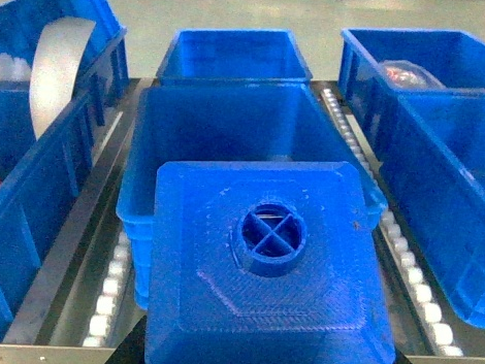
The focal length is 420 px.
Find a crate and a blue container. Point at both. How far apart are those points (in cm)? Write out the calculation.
Crate: at (463, 171), depth ≈ 55.3 cm
Blue container: at (266, 290), depth ≈ 7.2 cm
Gap across the image ≈ 32.4 cm
Depth gap = 55.3 - 7.2 = 48.1 cm
Straight-line distance = sqrt(gap across the image^2 + depth gap^2) = sqrt(32.4^2 + 48.1^2) = 58.0 cm
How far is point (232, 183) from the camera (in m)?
0.081
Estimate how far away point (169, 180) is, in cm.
8.1
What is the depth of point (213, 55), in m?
1.165
